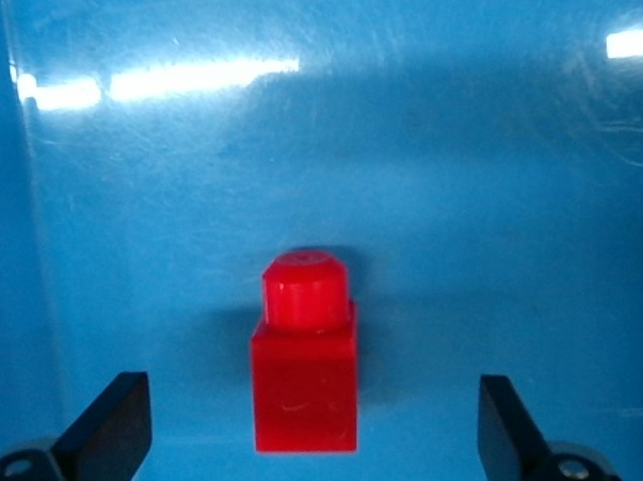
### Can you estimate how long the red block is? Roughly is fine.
Somewhere around 61 millimeters.

